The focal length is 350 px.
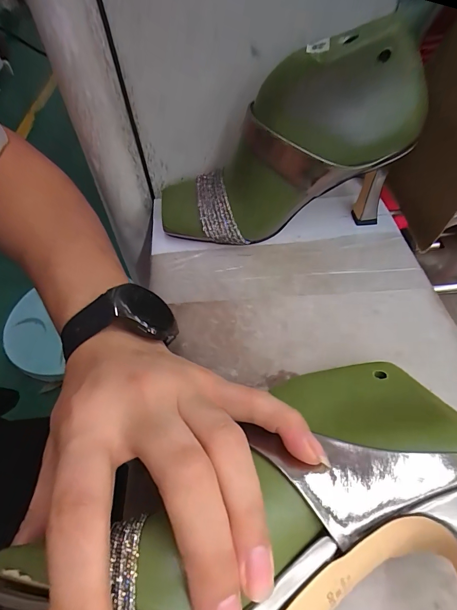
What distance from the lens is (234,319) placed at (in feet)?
0.938

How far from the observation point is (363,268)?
31.2 centimetres

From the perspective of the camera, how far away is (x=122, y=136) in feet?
1.081

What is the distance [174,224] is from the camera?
33.7 cm

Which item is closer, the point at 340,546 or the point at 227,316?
the point at 340,546

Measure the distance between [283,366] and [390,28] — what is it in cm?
24.4

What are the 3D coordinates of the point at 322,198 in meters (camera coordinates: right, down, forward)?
(0.104, -0.117, 0.380)

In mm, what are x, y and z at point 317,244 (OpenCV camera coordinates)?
(86, -58, 334)

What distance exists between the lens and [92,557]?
113mm

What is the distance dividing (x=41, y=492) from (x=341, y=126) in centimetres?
30.5

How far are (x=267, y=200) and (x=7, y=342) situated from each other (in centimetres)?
116.1

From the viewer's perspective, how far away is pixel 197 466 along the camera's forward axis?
0.128 metres

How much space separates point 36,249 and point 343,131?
9.98 inches

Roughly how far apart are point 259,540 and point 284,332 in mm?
165

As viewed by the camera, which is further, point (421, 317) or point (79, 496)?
point (421, 317)

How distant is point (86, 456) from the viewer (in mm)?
135

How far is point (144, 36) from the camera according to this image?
26.9 centimetres

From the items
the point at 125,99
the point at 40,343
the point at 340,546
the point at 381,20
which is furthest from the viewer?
the point at 40,343

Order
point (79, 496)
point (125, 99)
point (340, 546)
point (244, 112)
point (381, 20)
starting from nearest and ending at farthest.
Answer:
point (79, 496) → point (340, 546) → point (381, 20) → point (244, 112) → point (125, 99)

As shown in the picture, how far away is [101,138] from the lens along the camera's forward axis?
32.0cm

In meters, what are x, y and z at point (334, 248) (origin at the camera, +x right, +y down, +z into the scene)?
(0.101, -0.053, 0.329)
